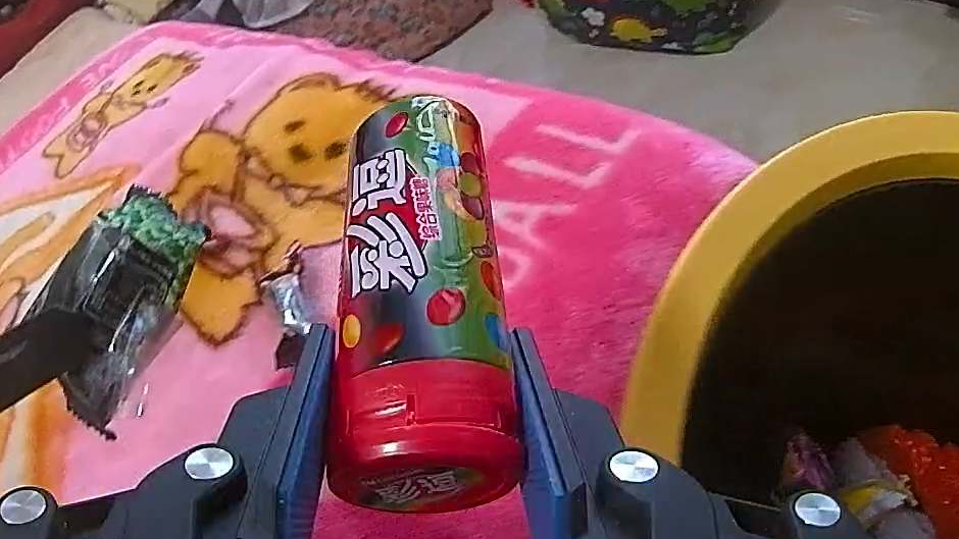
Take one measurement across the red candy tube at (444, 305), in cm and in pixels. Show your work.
Actual span ≈ 3.1 cm
Edge pixels: (337, 302), (504, 307)
Span in the image = sqrt((504 - 337)^2 + (307 - 302)^2) = 167 px
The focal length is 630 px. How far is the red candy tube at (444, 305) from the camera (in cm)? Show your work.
Distance from the camera = focal length * actual span / span in the image = 630 * 3.1 / 167 = 11.7 cm
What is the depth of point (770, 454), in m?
0.29
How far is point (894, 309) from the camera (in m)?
0.22
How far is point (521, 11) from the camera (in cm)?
151.9
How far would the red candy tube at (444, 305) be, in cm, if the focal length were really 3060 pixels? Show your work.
Distance from the camera = focal length * actual span / span in the image = 3060 * 3.1 / 167 = 56.8 cm
